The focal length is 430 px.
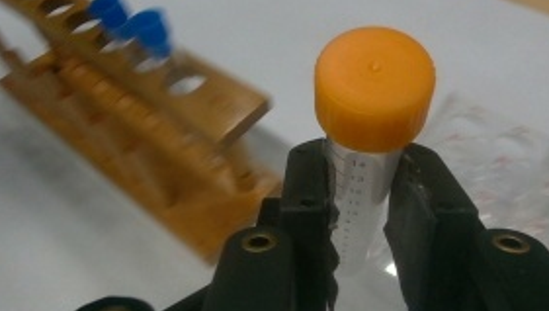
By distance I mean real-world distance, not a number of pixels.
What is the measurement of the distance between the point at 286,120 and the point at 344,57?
0.248 m

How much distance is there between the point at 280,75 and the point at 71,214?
0.593 ft

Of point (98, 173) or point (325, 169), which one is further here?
point (98, 173)

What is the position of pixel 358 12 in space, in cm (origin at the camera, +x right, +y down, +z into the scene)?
(7.9, -13.4, 39.2)

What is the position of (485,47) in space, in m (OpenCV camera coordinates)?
(0.180, -0.092, 0.345)

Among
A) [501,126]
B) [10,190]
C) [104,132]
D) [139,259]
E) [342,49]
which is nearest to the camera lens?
[342,49]

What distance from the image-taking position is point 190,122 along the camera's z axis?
0.684 feet

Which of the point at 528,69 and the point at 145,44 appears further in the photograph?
the point at 528,69

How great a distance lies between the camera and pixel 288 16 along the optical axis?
0.398 meters

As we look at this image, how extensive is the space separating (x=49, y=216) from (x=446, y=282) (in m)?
0.275

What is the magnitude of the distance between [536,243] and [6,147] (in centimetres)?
35.5

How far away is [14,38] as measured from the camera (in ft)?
1.363

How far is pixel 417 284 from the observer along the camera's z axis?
0.256ft

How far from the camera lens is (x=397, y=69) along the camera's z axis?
0.067 metres

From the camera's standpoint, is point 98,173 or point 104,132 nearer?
point 104,132

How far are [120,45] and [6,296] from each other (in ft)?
0.515

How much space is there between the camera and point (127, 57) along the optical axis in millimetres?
238

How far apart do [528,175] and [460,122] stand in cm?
4.2

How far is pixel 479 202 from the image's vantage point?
0.593 feet

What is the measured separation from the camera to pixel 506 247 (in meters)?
0.066

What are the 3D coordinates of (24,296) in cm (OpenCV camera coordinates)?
(-14.1, 8.0, 25.5)

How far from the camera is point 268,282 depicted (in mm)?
62

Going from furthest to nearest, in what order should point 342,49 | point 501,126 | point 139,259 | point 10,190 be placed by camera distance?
point 10,190 > point 139,259 > point 501,126 > point 342,49
